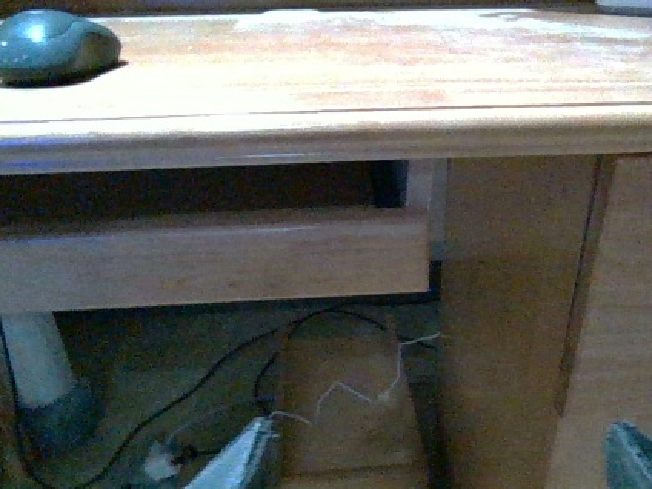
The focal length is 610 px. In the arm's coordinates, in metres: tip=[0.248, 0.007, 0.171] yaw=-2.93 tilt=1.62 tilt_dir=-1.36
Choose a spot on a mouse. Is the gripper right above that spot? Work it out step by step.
Mouse: pixel (40, 45)
Spot straight below the gripper: (432, 469)
Gap right in the picture: about -0.215 m
Gap up in the picture: about 0.314 m
Picture right, in the arm's axes = (cos(yaw), sin(yaw)) = (cos(-2.93), sin(-2.93)) = (-0.978, -0.210)
Picture up, in the arm's axes = (-sin(yaw), cos(yaw)) = (0.210, -0.978)
Move = gap right * picture right + gap up * picture up = -0.215 * (-0.978, -0.210) + 0.314 * (0.210, -0.978) = (0.276, -0.262) m
New position = tip + move = (0.248, 0.007) + (0.276, -0.262) = (0.524, -0.255) m
Distance to move = sqrt(0.276^2 + (-0.262)^2) = 0.381 m
Lined up (within 0.02 m)? 0.381 >= 0.02, so no
